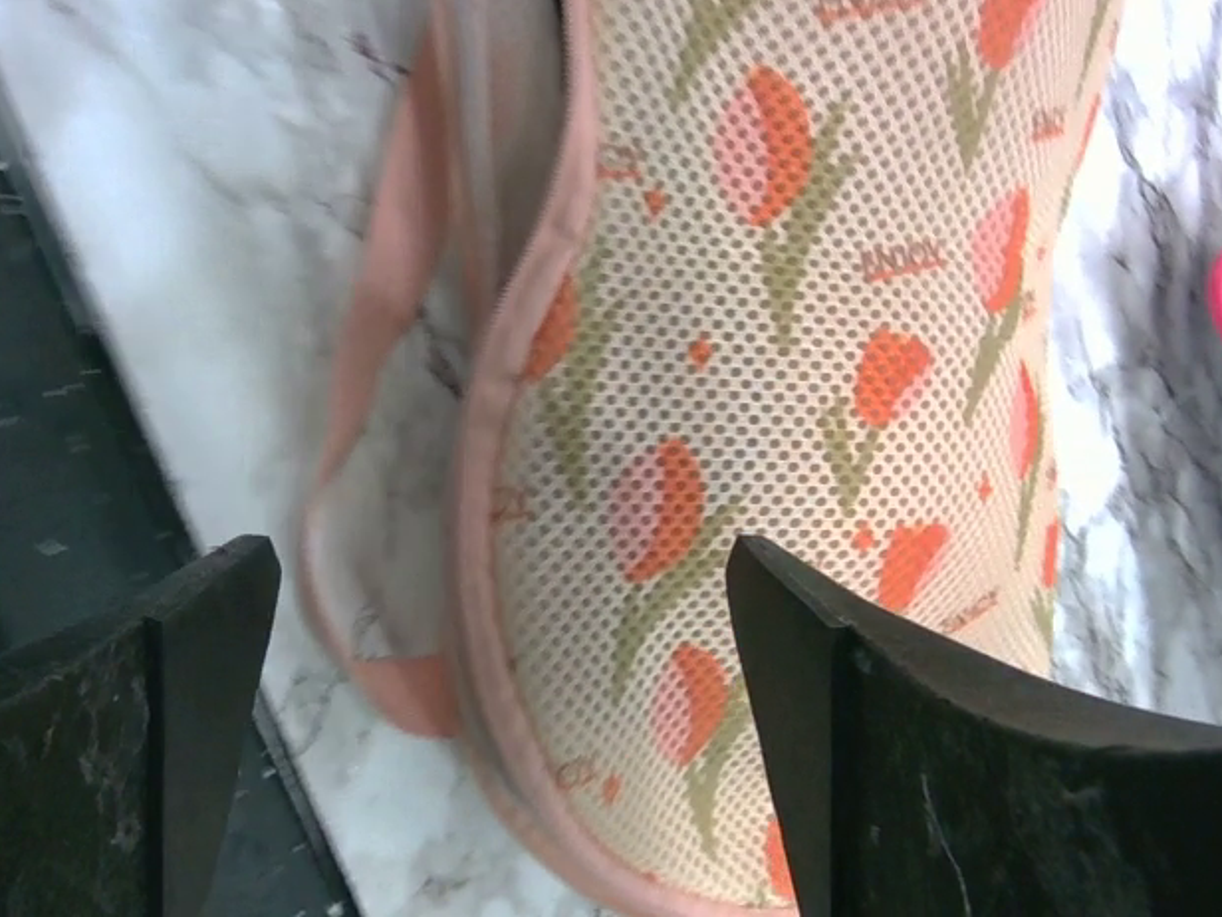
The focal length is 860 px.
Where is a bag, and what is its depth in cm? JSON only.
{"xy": [760, 316], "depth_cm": 17.5}
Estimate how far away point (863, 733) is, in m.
0.091
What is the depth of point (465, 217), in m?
0.186
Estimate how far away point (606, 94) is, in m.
0.155
